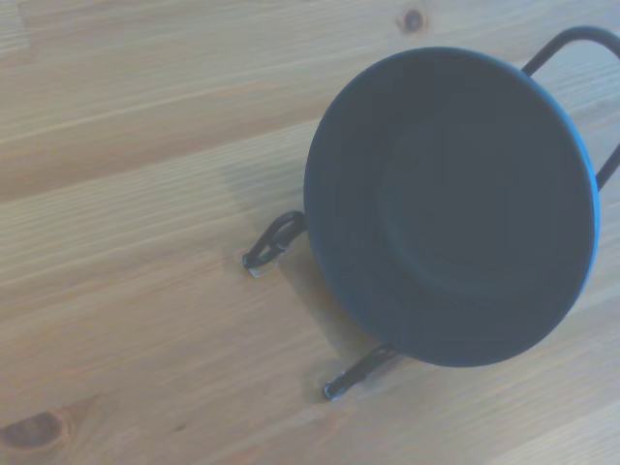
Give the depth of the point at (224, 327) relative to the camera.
The point at (224, 327) sits about 28.3cm away.

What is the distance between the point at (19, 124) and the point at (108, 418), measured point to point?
About 15.8cm apart.

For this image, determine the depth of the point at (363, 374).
Depth: 27.5cm.

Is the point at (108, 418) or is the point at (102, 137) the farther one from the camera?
I think the point at (102, 137).

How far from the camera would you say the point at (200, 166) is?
It's 31.5cm away.

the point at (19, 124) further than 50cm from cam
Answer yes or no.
no

